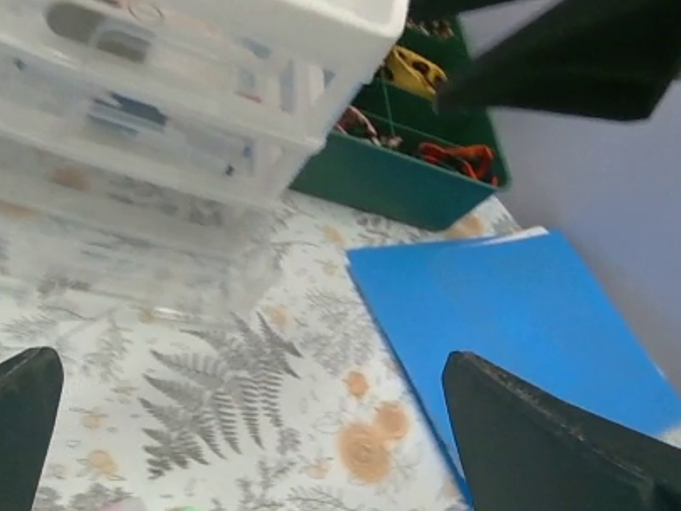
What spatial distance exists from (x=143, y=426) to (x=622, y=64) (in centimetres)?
32.7

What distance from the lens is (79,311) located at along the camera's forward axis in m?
0.43

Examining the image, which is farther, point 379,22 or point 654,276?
point 654,276

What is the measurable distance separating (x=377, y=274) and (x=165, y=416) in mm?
249

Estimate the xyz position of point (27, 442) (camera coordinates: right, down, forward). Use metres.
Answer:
(-0.062, 0.037, 0.122)

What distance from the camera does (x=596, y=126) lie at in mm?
740

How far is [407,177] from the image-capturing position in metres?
0.60

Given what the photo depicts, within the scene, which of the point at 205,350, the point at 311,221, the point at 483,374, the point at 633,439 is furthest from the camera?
the point at 311,221

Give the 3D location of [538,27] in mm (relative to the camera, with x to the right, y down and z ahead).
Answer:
(67, -78, 239)

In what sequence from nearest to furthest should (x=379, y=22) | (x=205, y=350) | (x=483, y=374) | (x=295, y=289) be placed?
(x=483, y=374)
(x=379, y=22)
(x=205, y=350)
(x=295, y=289)

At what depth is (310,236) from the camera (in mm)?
587

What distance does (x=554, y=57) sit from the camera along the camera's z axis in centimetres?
24.6

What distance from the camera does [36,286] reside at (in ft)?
1.38

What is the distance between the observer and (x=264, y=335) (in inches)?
19.65

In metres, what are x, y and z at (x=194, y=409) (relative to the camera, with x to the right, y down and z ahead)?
(-0.099, 0.104, 0.433)

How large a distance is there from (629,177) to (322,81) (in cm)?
43.9

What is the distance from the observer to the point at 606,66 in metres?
0.25

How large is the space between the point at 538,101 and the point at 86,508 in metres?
0.32

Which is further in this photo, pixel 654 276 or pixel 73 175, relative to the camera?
pixel 654 276

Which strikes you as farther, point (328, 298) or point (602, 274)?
point (602, 274)

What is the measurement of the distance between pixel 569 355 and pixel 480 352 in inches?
4.38

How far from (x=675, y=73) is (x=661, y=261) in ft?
1.77

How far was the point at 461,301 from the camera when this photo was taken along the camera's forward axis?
63.1cm
